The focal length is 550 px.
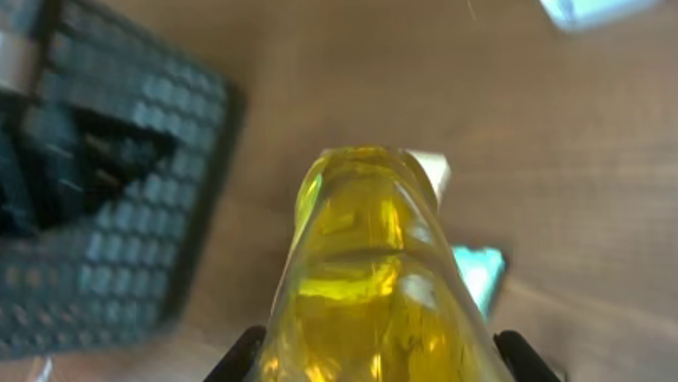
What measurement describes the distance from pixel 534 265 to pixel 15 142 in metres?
0.356

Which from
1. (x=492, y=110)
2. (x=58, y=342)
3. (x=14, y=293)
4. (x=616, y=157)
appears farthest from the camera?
(x=58, y=342)

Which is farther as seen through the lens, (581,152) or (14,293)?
(14,293)

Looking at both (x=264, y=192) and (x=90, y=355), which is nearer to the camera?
(x=264, y=192)

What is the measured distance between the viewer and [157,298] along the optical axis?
0.675 m

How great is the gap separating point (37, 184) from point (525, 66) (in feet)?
1.220

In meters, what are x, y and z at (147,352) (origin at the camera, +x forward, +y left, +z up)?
(0.750, 0.245, -0.208)

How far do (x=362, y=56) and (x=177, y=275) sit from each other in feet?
1.140

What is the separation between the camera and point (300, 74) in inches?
26.35

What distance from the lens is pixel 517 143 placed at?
1.470 ft

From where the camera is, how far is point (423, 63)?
0.539m

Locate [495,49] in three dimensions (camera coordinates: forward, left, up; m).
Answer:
(0.483, -0.144, 0.130)

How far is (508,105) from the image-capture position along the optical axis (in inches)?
18.16

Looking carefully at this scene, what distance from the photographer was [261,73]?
72.6 cm

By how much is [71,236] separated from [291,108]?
0.268 m

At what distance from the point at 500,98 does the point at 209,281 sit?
0.422 metres

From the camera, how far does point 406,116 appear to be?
21.24 inches

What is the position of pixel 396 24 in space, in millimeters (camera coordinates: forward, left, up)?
(578, -63, 181)

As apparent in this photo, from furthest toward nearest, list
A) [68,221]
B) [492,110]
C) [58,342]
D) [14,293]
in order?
[58,342] > [14,293] > [492,110] > [68,221]

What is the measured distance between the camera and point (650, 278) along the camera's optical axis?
1.169 ft

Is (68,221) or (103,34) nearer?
(68,221)

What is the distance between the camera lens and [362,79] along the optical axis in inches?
23.37

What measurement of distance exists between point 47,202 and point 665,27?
0.435 meters
